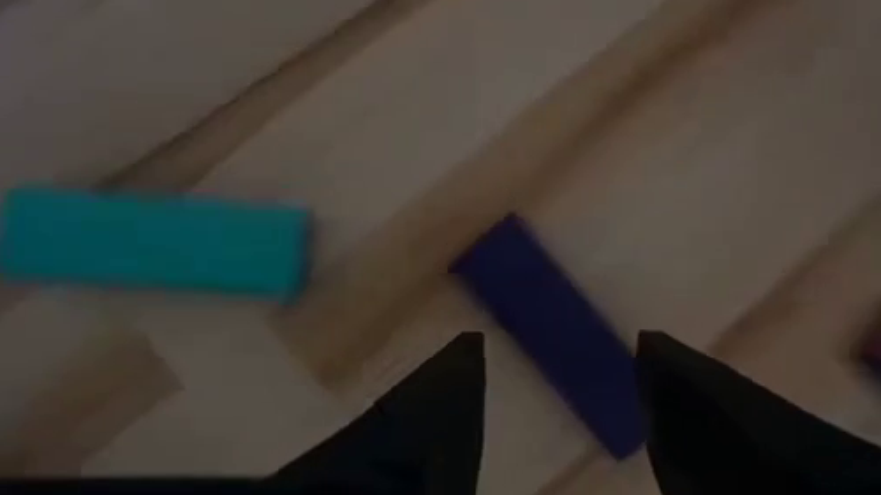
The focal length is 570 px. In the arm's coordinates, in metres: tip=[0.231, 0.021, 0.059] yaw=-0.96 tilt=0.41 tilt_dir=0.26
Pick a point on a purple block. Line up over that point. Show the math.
Purple block: pixel (557, 332)
Where the gripper would land: (516, 331)
Gap right in the picture ≈ 0.012 m
Gap up in the picture ≈ 0.000 m
Picture right, in the arm's axes = (cos(yaw), sin(yaw)) = (cos(-0.96), sin(-0.96)) = (0.574, -0.819)
Picture up, in the arm's axes = (-sin(yaw), cos(yaw)) = (0.819, 0.574)
Move = gap right × picture right + gap up × picture up = 0.012 × (0.574, -0.819) + 0.000 × (0.819, 0.574) = (0.007, -0.010) m
Target = tip + move = (0.231, 0.021) + (0.007, -0.010) = (0.238, 0.011) m
Length of the move = √(0.007² + (-0.010)²) = 0.012 m
Lined up before the move (within 0.02 m)? 0.012 < 0.02, so yes
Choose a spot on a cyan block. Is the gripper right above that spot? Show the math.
Cyan block: pixel (152, 240)
Where the gripper would land: (516, 331)
Gap right in the picture ≈ -0.097 m
Gap up in the picture ≈ 0.026 m
Picture right, in the arm's axes = (cos(yaw), sin(yaw)) = (cos(-0.96), sin(-0.96)) = (0.574, -0.819)
Picture up, in the arm's axes = (-sin(yaw), cos(yaw)) = (0.819, 0.574)
Move = gap right × picture right + gap up × picture up = -0.097 × (0.574, -0.819) + 0.026 × (0.819, 0.574) = (-0.034, 0.094) m
Target = tip + move = (0.231, 0.021) + (-0.034, 0.094) = (0.197, 0.115) m
Length of the move = √((-0.034)² + 0.094²) = 0.100 m
Lined up (within 0.02 m)? 0.100 ≥ 0.02, so no
